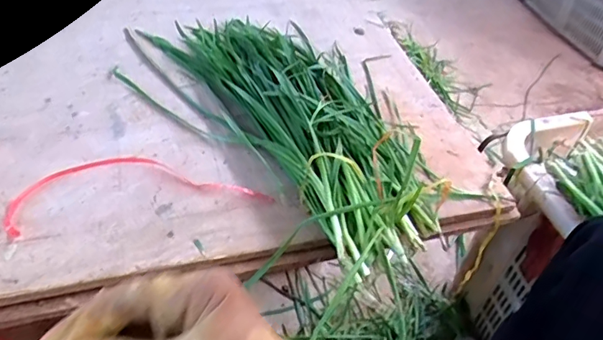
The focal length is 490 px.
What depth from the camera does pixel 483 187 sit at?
55.5 centimetres

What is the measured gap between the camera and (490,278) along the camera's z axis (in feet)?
2.557

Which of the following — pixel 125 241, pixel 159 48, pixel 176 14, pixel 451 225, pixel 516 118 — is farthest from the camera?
pixel 516 118

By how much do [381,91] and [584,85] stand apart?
106.4 cm

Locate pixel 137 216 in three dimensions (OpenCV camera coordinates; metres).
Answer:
(-0.160, 0.045, 0.481)

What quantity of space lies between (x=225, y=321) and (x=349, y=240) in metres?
0.232

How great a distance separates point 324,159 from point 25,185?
0.986 ft

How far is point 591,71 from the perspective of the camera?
1.490 metres

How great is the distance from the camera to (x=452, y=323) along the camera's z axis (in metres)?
0.846

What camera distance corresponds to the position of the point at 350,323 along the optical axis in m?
0.834

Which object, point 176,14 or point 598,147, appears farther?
point 176,14

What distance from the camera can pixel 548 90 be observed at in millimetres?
1359

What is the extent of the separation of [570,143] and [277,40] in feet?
1.516

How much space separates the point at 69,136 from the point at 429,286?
693 millimetres

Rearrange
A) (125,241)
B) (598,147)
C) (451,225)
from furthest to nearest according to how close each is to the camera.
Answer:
1. (598,147)
2. (451,225)
3. (125,241)

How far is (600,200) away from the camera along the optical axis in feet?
1.808

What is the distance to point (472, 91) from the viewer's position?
4.474ft

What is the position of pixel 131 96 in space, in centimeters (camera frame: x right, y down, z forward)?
(-20.9, -9.1, 60.5)

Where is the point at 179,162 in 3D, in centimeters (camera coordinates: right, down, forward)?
(-13.3, -0.8, 53.8)

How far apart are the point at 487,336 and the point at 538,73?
0.921 m

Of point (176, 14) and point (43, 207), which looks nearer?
point (43, 207)

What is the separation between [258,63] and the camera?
2.085ft
